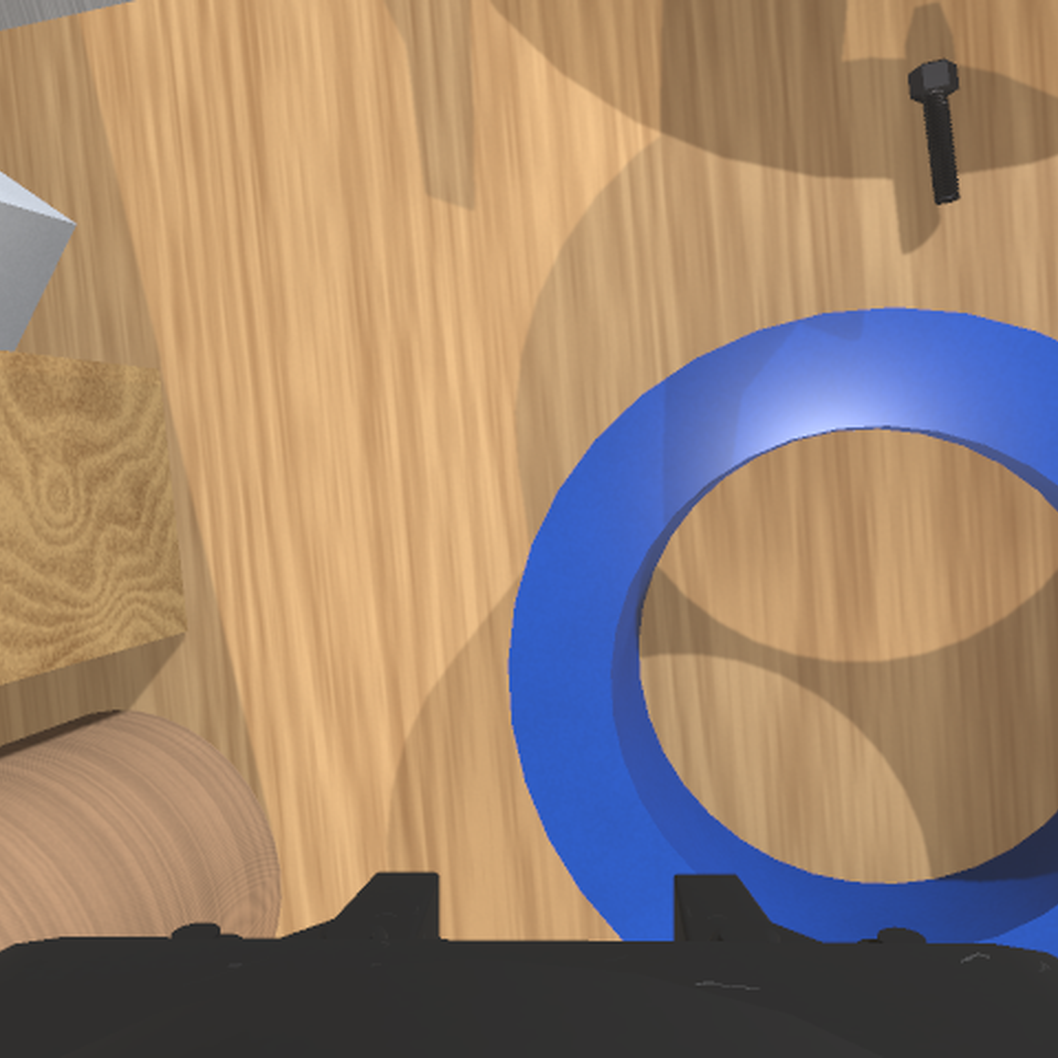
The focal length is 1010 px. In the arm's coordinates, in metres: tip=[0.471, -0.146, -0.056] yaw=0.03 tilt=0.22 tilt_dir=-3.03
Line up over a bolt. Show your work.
Bolt: at (937, 124)
Spot straight below the gripper: (613, 824)
Gap right in the picture: about 0.046 m
Gap up in the picture: about 0.106 m
Picture right, in the arm's axes = (cos(yaw), sin(yaw)) = (cos(0.03), sin(0.03)) = (1.000, 0.030)
Picture up, in the arm's axes = (-sin(yaw), cos(yaw)) = (-0.030, 1.000)
Move = gap right * picture right + gap up * picture up = 0.046 * (1.000, 0.030) + 0.106 * (-0.030, 1.000) = (0.043, 0.107) m
Target = tip + move = (0.471, -0.146) + (0.043, 0.107) = (0.514, -0.039) m
Distance to move = sqrt(0.043^2 + 0.107^2) = 0.115 m
Lined up before the move (within 0.02 m)? 0.115 >= 0.02, so no
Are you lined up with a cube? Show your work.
Cube: at (16, 516)
Spot straight below the gripper: (613, 824)
Gap right in the picture: about -0.091 m
Gap up in the picture: about 0.046 m
Picture right, in the arm's axes = (cos(yaw), sin(yaw)) = (cos(0.03), sin(0.03)) = (1.000, 0.030)
Picture up, in the arm's axes = (-sin(yaw), cos(yaw)) = (-0.030, 1.000)
Move = gap right * picture right + gap up * picture up = -0.091 * (1.000, 0.030) + 0.046 * (-0.030, 1.000) = (-0.092, 0.043) m
Target = tip + move = (0.471, -0.146) + (-0.092, 0.043) = (0.379, -0.103) m
Distance to move = sqrt((-0.092)^2 + 0.043^2) = 0.102 m
Lined up (within 0.02 m)? 0.102 >= 0.02, so no
